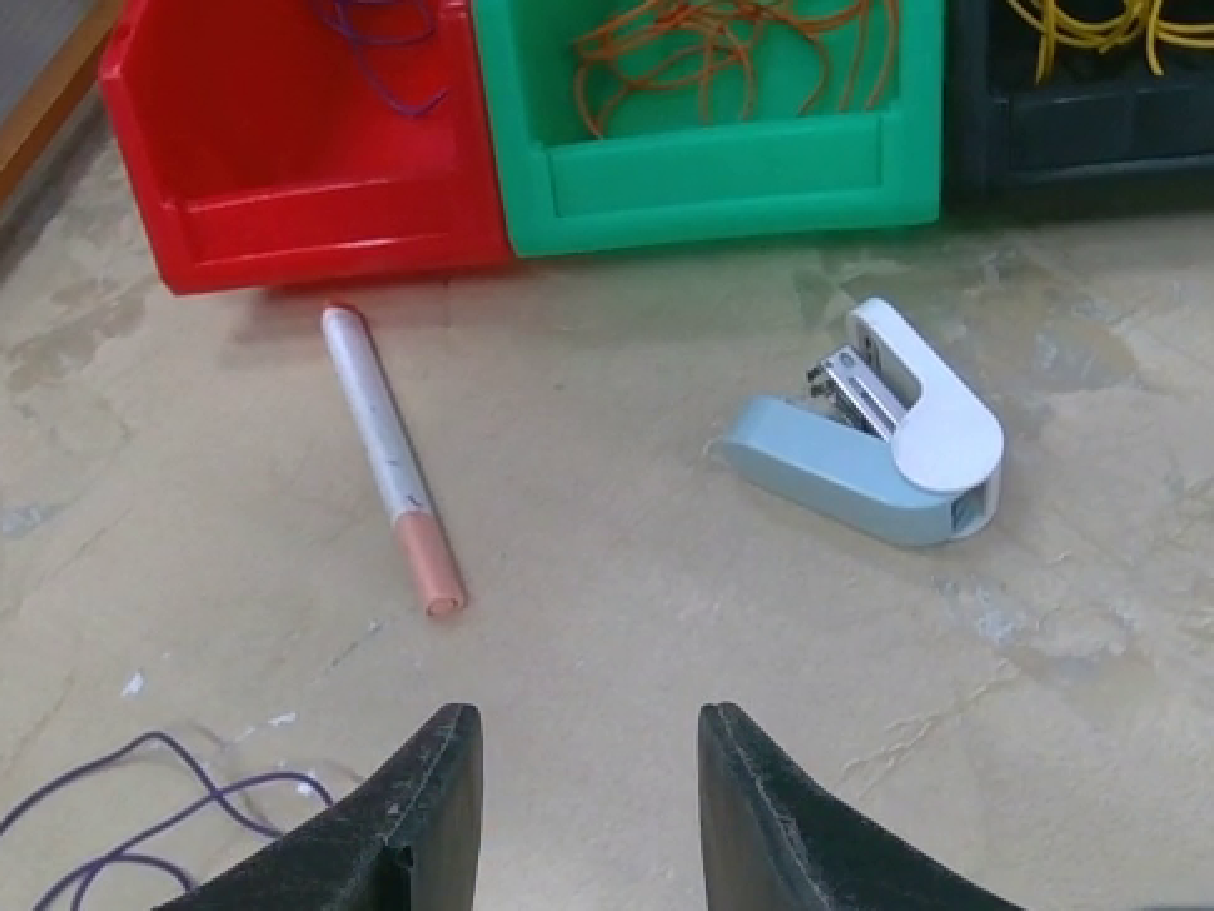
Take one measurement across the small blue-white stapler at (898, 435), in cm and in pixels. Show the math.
Real span ≈ 4.6 cm
Endpoints: (819, 509), (961, 378)
Apparent span = √((961 − 819)² + (509 − 378)²) = 193 px
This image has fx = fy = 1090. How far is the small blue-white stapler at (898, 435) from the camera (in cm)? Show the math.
Depth = focal length × real span ÷ apparent span = 1090 × 4.6 ÷ 193 = 26.0 cm
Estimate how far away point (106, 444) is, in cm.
37.1
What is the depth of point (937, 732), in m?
0.260
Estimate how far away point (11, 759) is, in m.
0.328
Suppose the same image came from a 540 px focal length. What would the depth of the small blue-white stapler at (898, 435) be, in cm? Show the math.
Depth = focal length × real span ÷ apparent span = 540 × 4.6 ÷ 193 = 12.9 cm
